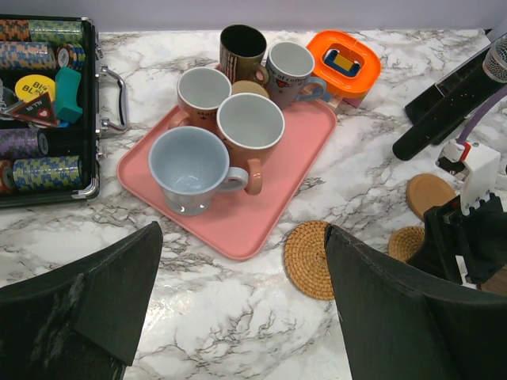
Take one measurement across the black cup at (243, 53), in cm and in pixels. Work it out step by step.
True size ≈ 8.1 cm
Edges: (243, 24), (243, 79)
Size in the image = 79 - 24 = 55 px
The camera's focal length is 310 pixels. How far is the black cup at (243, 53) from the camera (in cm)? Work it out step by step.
Depth = focal length × true size / size in the image = 310 × 8.1 / 55 = 45.7 cm
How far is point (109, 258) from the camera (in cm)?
10.1
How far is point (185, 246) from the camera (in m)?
0.39
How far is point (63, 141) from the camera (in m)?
0.41
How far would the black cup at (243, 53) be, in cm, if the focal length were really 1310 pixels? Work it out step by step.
Depth = focal length × true size / size in the image = 1310 × 8.1 / 55 = 192.9 cm
